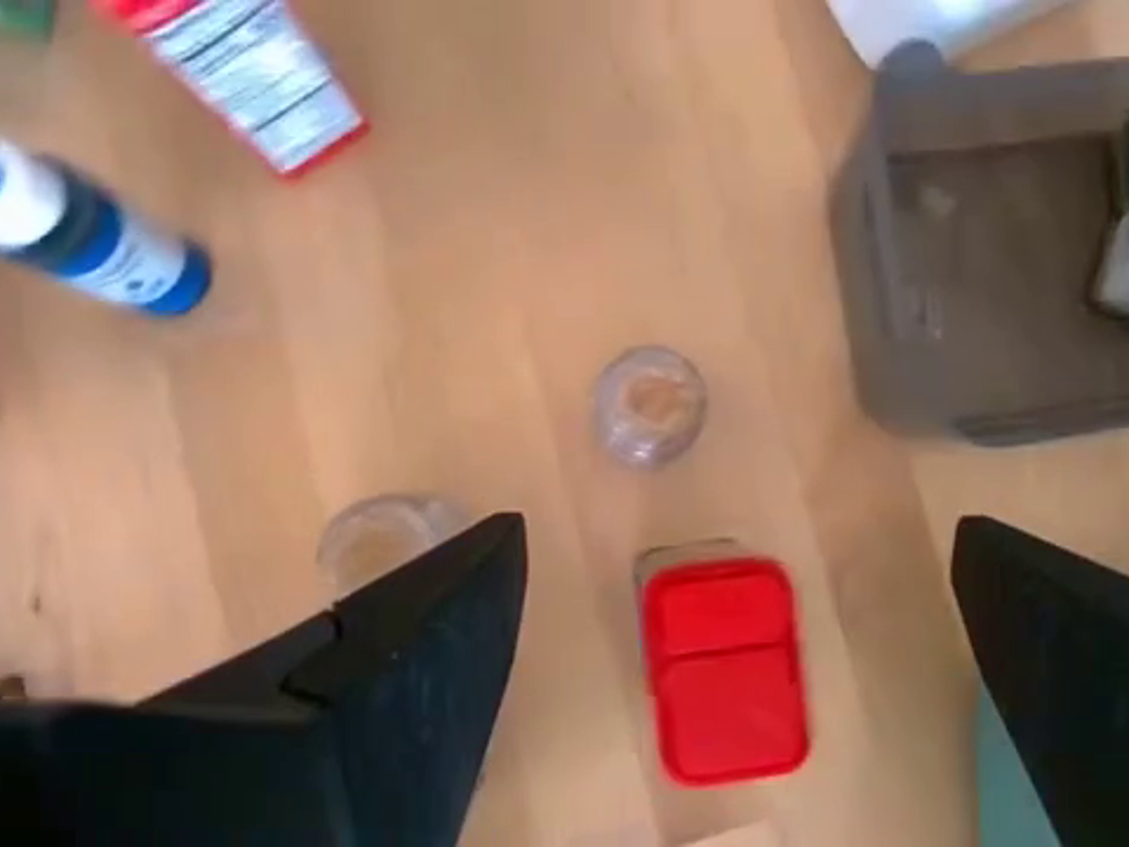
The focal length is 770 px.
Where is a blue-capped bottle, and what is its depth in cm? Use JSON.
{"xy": [12, 201], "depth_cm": 21.2}
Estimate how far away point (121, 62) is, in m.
0.311
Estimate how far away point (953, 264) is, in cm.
33.4
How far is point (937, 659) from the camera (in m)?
0.320
